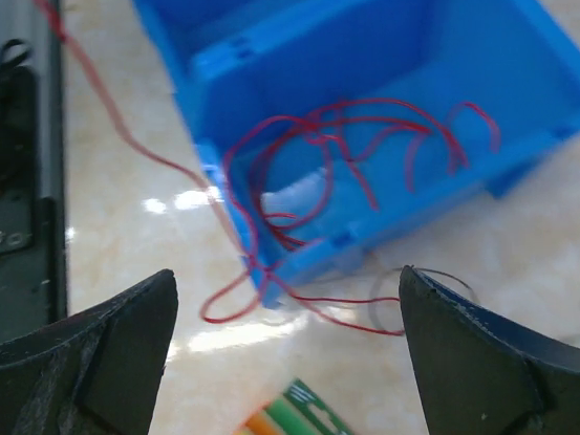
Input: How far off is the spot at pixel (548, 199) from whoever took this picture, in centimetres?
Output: The camera is 31.9 centimetres from the spot at pixel (548, 199).
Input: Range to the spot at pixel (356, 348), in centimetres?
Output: The spot at pixel (356, 348) sits about 31.5 centimetres away.
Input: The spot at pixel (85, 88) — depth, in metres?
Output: 0.430 metres from the camera.
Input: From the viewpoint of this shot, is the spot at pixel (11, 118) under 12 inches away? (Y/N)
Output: N.
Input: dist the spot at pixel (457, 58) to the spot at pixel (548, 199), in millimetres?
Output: That's roughly 133 millimetres.
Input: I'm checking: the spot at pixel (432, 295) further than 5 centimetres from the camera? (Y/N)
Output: Y.
